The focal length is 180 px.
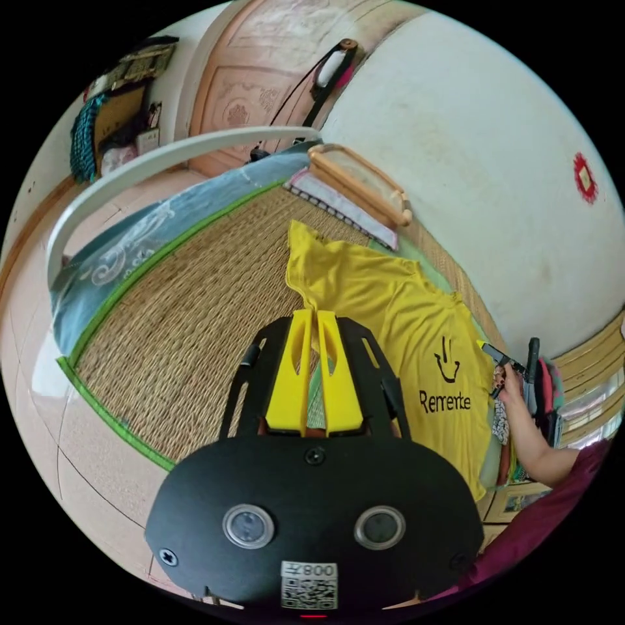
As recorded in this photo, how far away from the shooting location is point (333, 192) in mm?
748

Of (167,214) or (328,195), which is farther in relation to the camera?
(328,195)

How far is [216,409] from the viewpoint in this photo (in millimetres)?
313

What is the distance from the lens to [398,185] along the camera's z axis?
105.2 cm

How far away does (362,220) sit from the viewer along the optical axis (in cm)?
77.2

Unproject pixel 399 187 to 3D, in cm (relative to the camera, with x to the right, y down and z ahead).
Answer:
(60.8, -95.1, 105.4)

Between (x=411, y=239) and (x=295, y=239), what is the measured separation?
85.1 centimetres

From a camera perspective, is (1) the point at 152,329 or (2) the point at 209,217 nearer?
(1) the point at 152,329

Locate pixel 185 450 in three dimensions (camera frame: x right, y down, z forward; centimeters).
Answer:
(-26.0, 26.2, 25.0)

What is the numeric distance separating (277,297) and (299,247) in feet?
0.580

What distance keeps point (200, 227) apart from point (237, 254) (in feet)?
0.475

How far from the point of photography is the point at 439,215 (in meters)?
1.100

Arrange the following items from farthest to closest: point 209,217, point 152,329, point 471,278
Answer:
point 471,278 → point 209,217 → point 152,329

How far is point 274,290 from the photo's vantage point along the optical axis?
0.476 meters

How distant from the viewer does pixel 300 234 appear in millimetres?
560

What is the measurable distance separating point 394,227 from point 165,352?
1101mm

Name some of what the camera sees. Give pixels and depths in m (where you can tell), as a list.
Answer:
- mat (194,312): 0.356 m
- wooden door (261,78)
- white rail (163,163)

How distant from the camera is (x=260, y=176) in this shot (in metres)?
0.620
